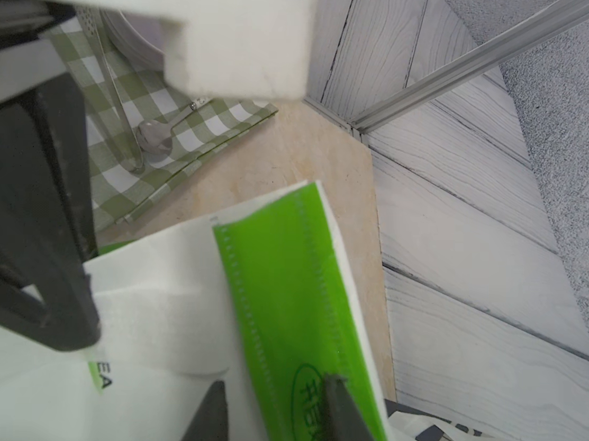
**Question:** how much further forward from the gripper tips to the spoon at (153, 130)
(A) 0.445 m
(B) 0.272 m
**Answer:** B

**Question:** is the spoon at (153, 130) on the gripper's right side
(A) No
(B) Yes
**Answer:** A

